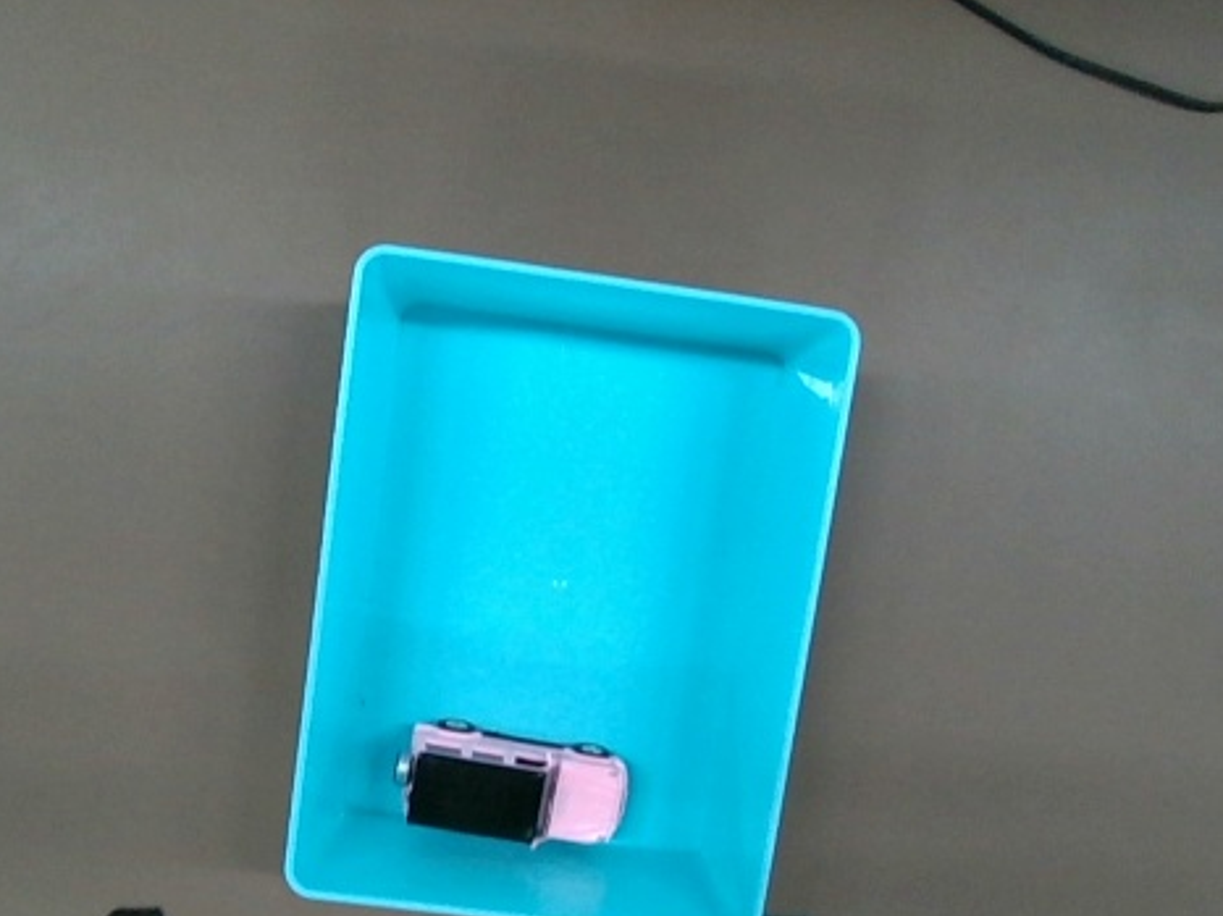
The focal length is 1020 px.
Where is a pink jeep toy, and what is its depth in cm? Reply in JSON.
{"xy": [471, 780], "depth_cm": 54.8}
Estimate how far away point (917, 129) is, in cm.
56.1
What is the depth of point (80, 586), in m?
0.585
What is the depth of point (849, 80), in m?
0.558
